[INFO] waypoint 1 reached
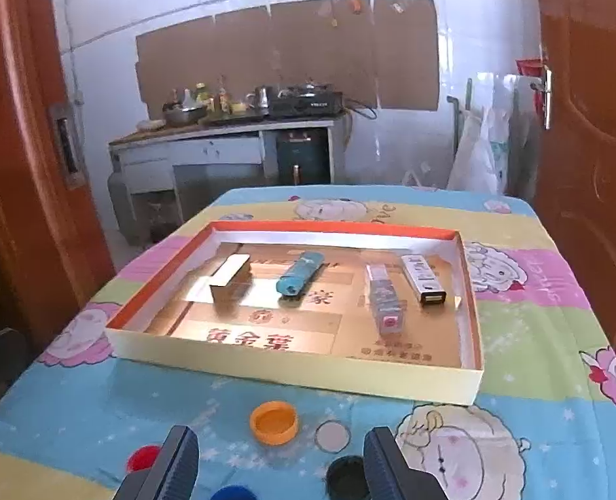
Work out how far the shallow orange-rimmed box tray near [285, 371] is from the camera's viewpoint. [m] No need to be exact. 0.3 metres
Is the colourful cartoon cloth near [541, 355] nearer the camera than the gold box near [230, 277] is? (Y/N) Y
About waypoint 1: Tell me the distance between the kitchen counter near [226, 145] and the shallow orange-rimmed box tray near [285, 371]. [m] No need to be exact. 1.8 metres
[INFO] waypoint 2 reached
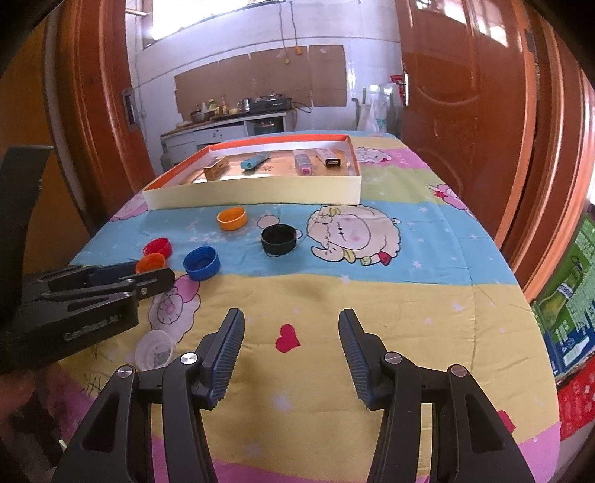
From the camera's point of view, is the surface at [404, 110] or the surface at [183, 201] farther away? The surface at [404, 110]
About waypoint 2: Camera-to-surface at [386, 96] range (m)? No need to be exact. 1.7 metres
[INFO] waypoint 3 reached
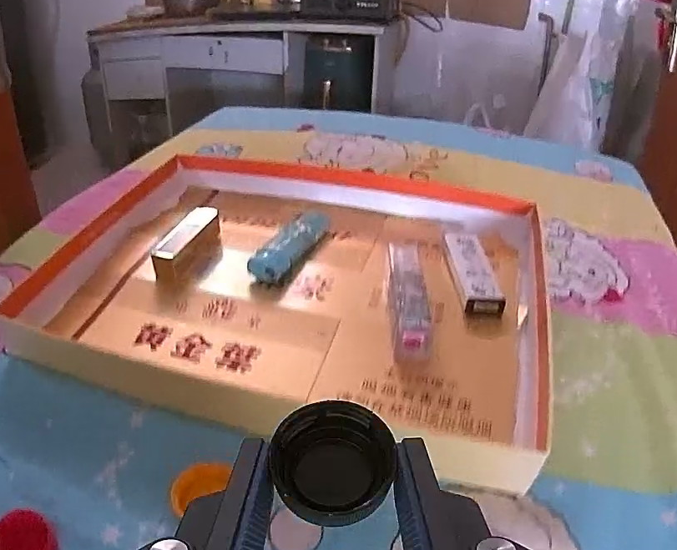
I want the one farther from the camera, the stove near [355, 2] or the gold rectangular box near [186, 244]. The stove
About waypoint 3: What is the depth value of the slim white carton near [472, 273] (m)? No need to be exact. 0.3 metres
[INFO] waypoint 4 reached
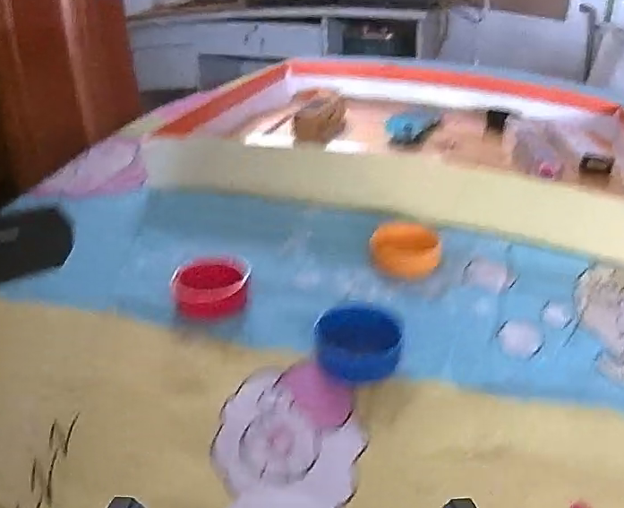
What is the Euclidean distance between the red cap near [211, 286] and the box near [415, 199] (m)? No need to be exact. 0.1 metres
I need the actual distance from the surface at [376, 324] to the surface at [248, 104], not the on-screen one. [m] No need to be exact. 0.3 metres
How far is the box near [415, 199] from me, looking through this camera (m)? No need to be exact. 0.3 metres
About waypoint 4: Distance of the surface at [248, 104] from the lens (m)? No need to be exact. 0.4 metres
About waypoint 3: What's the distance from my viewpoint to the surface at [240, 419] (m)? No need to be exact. 0.2 metres
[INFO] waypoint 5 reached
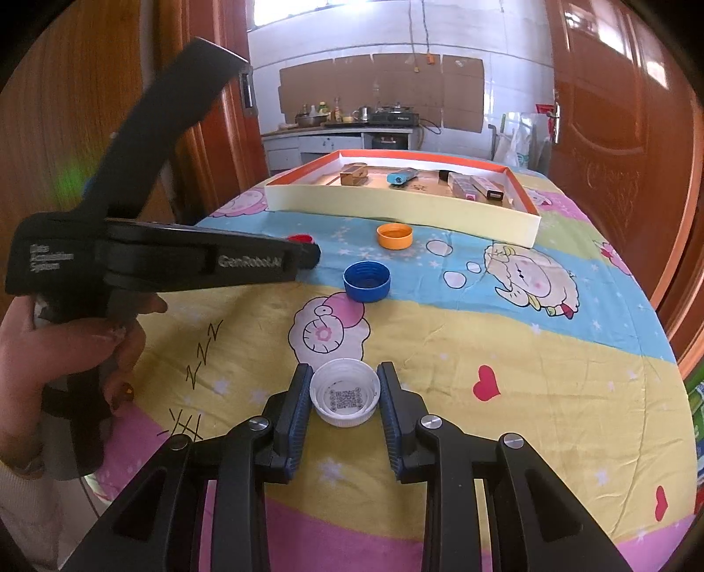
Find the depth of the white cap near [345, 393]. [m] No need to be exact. 0.1 metres
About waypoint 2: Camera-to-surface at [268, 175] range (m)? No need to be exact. 0.3 metres
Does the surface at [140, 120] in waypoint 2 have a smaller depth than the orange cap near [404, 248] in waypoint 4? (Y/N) N
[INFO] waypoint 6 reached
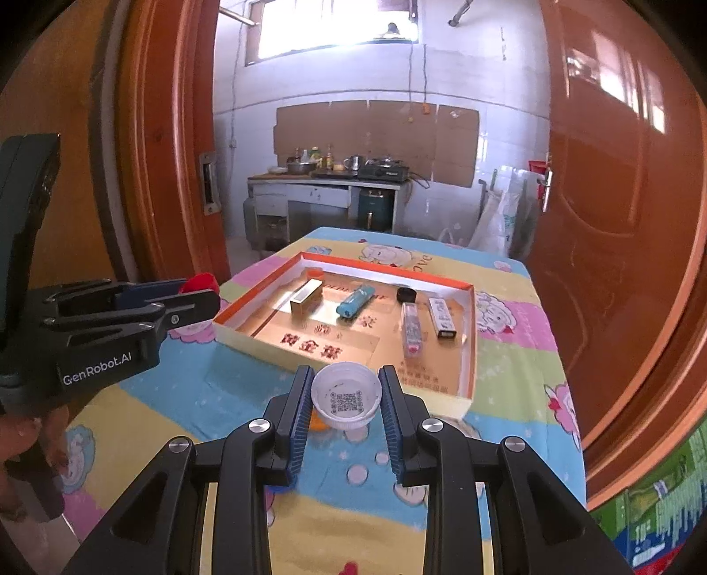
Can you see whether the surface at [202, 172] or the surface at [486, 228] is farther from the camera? The surface at [486, 228]
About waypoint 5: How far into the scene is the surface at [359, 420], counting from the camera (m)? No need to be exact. 0.1 metres
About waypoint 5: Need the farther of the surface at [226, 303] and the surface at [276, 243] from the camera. The surface at [226, 303]
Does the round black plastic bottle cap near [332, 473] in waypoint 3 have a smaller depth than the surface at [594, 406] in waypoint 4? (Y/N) Y
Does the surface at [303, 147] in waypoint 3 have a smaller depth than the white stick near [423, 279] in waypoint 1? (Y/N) N
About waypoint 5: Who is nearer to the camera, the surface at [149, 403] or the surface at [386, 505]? The surface at [386, 505]
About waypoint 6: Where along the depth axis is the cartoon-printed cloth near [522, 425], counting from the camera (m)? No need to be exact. 0.2 metres
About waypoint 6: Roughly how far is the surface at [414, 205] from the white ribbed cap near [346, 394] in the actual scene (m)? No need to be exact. 2.2 metres
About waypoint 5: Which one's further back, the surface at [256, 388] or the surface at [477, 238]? The surface at [477, 238]
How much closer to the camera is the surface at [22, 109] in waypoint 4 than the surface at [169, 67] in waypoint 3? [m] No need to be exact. 1.5 metres
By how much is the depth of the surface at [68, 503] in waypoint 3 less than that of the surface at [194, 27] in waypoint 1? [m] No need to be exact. 1.9 metres
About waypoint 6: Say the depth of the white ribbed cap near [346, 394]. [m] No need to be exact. 0.1 metres
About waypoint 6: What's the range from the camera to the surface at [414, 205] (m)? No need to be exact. 2.1 metres
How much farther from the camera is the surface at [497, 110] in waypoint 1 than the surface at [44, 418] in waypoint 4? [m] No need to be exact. 1.2 metres
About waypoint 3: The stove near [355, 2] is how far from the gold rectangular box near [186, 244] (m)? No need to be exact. 1.5 metres
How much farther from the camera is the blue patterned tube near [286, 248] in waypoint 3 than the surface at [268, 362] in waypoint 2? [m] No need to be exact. 0.2 metres
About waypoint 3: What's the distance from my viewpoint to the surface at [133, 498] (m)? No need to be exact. 0.2 metres
